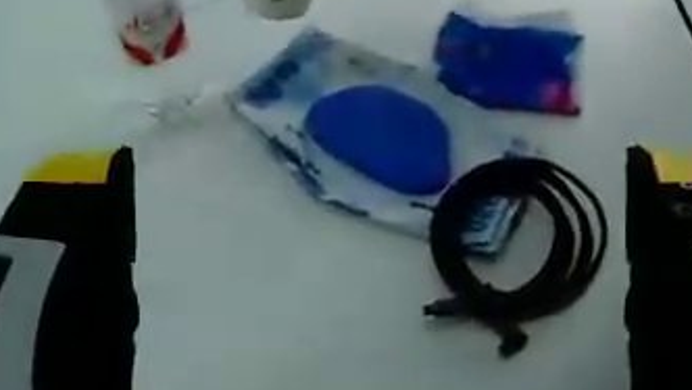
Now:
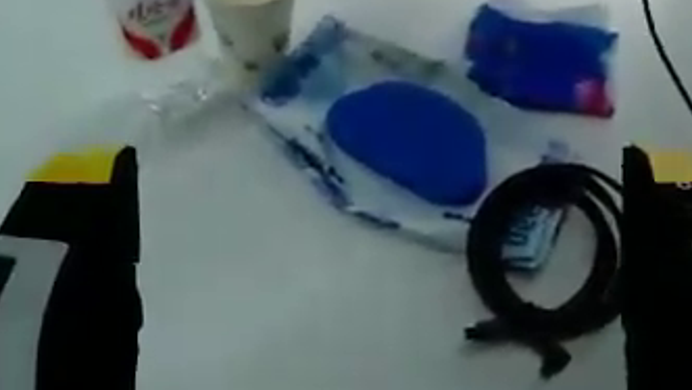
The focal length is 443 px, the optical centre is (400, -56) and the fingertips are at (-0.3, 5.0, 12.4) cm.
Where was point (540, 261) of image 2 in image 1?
[497, 246]
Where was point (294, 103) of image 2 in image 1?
[277, 104]
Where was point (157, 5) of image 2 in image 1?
[151, 18]
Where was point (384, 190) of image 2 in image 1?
[356, 182]
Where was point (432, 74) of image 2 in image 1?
[404, 77]
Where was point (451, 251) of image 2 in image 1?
[415, 236]
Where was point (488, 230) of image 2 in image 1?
[450, 218]
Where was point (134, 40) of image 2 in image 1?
[131, 49]
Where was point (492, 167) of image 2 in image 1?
[456, 161]
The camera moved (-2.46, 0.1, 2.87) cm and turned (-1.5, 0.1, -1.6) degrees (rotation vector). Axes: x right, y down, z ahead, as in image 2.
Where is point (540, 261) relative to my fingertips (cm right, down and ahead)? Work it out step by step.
In image 1: (497, 246)
Lens distortion: too large to triangulate
Depth: about 19.3 cm
Right of the camera: about 7.9 cm
Down from the camera: about 17.8 cm
From the fingertips = (right, down, depth) - fingertips = (7.9, 17.8, 19.3) - (-0.3, 5.0, 12.4) = (8.2, 12.8, 6.9) cm
If I closed now, would that point be between the fingertips? no
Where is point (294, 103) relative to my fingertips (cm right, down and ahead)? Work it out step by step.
In image 1: (277, 104)
Lens distortion: too large to triangulate
Depth: about 27.9 cm
Right of the camera: about -7.1 cm
Down from the camera: about 10.7 cm
From the fingertips = (right, down, depth) - fingertips = (-7.1, 10.7, 27.9) - (-0.3, 5.0, 12.4) = (-6.8, 5.7, 15.5) cm
If I closed now, would that point be between the fingertips? no
